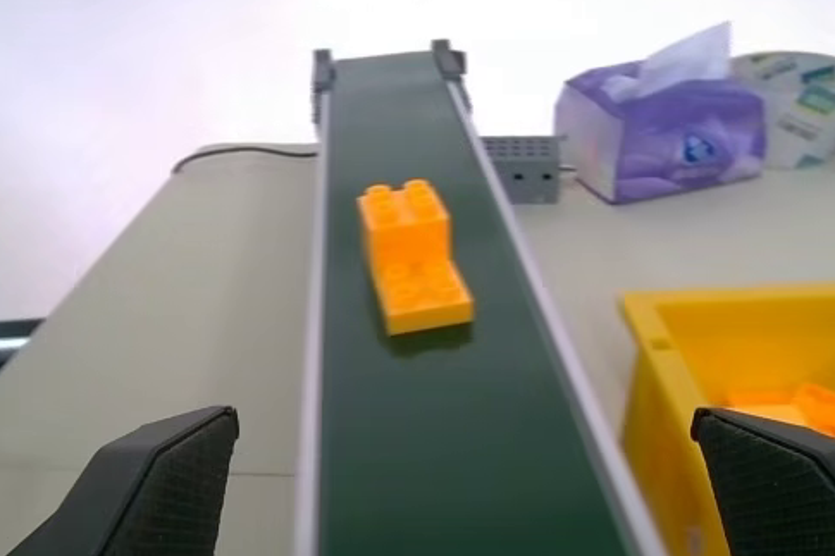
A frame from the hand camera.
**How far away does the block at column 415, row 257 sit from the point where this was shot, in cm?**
26.2 centimeters

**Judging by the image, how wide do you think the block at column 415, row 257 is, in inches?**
1.3 inches

